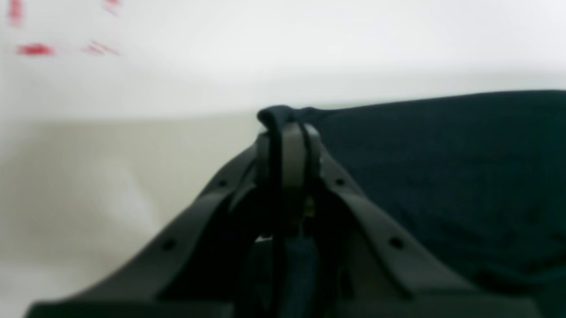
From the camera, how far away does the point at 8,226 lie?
8.06 inches

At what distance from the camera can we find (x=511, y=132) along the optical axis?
215 mm

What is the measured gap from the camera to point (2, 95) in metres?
0.211

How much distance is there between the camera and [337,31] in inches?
8.74

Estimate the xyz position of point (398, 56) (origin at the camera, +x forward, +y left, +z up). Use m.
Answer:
(0.223, -0.099, 0.088)

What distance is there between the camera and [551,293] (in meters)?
0.201

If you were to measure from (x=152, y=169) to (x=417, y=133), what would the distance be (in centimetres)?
21.6

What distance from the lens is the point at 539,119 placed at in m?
0.216

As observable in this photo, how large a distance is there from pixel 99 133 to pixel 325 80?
7.47 inches

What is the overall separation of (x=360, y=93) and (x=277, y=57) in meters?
0.076

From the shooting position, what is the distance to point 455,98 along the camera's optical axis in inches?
8.63

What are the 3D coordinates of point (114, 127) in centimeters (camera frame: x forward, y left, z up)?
(21.4, 13.7, 2.6)

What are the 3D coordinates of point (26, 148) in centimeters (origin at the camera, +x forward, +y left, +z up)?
(21.0, 20.5, 0.9)

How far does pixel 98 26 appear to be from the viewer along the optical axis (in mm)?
217

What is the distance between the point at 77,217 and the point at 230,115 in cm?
14.5

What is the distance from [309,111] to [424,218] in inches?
4.92

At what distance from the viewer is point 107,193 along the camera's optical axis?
21.1 centimetres

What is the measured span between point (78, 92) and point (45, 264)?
5.44 inches
